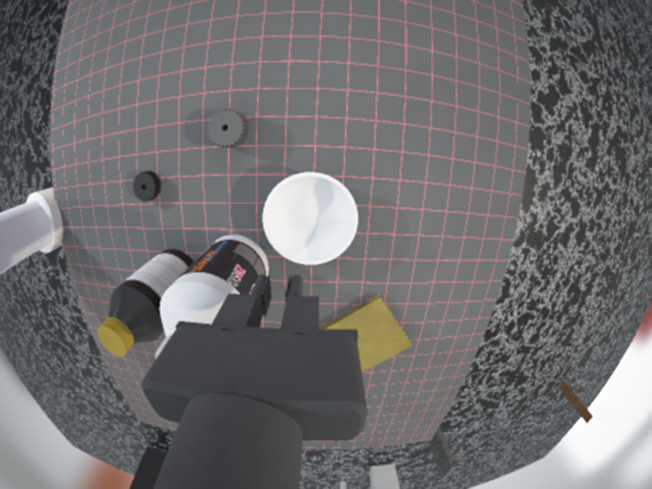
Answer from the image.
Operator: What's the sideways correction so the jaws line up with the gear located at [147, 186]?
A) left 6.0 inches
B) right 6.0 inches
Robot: A
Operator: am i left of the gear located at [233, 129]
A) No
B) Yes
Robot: A
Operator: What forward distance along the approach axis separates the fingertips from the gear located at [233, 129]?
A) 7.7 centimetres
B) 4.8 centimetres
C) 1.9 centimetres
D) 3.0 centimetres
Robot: A
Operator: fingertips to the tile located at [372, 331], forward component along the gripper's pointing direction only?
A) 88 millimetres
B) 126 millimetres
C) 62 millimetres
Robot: A
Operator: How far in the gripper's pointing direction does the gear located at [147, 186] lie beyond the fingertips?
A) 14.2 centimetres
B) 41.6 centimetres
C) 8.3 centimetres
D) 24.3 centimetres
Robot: C
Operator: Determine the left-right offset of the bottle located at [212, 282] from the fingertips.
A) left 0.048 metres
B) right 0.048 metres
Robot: A
